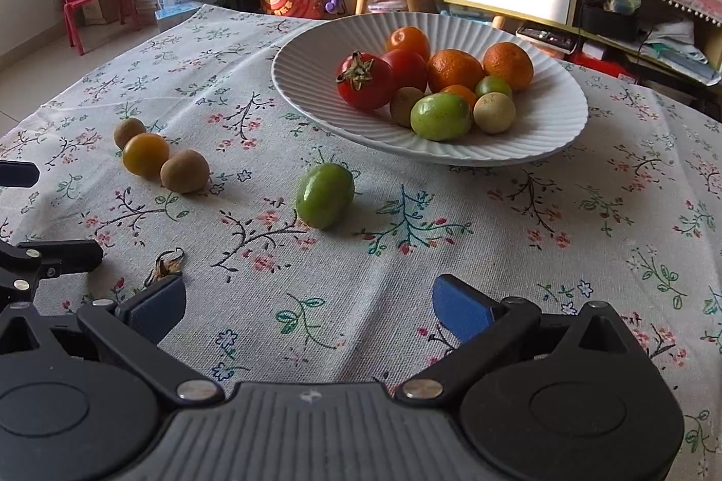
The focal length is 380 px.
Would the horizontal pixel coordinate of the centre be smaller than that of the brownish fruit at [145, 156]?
no
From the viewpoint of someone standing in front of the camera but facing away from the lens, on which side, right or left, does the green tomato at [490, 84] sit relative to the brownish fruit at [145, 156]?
right
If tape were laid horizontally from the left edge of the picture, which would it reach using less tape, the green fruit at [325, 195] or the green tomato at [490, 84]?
the green fruit
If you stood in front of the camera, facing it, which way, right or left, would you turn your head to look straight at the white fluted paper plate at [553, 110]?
left
